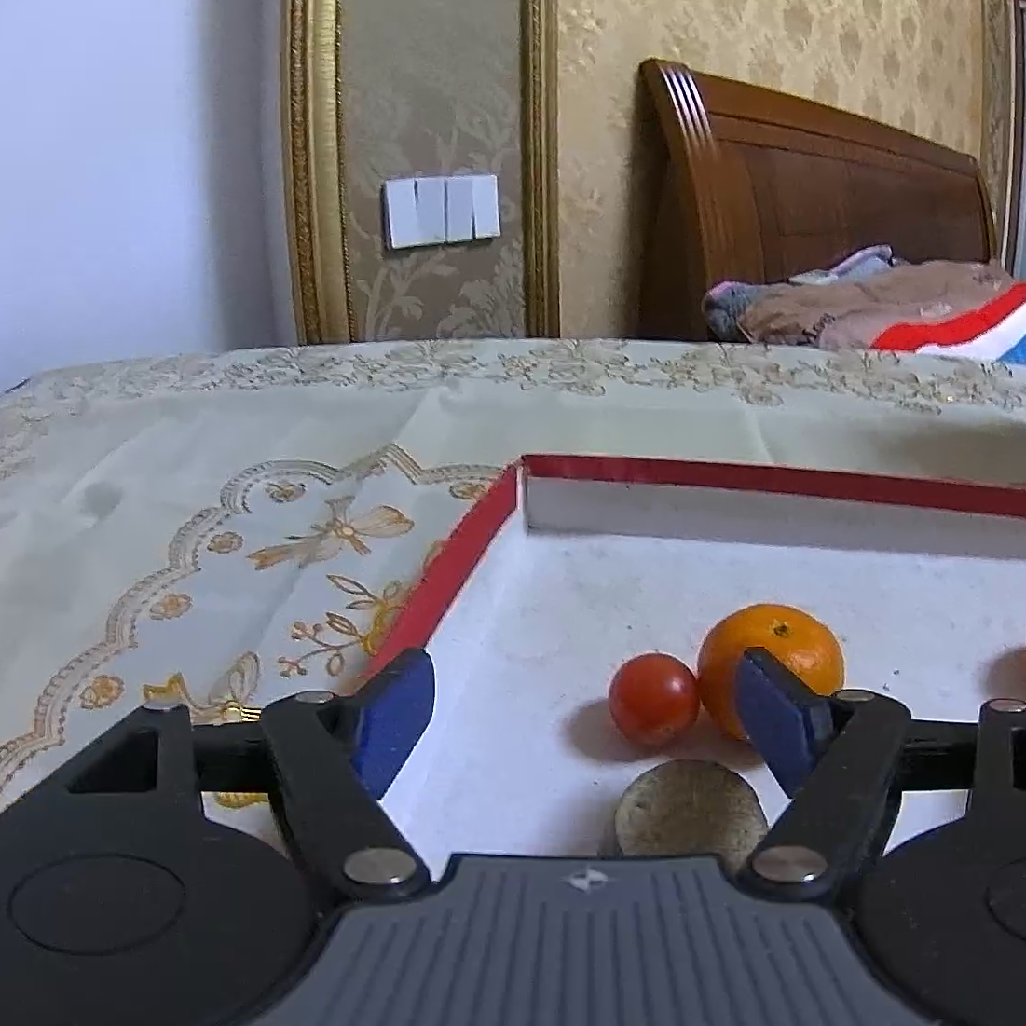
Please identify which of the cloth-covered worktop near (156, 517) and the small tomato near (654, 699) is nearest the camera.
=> When the cloth-covered worktop near (156, 517) and the small tomato near (654, 699) are compared by distance to the camera, the closer is the small tomato.
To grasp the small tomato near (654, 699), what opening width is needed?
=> The small tomato near (654, 699) has a width of 2.6 cm.
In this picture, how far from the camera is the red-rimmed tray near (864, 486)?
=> From the viewpoint of this photo, the red-rimmed tray near (864, 486) is 28.1 cm away.
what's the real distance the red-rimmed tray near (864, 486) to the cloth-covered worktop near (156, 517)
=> The real-world distance between the red-rimmed tray near (864, 486) and the cloth-covered worktop near (156, 517) is approximately 34.3 cm.
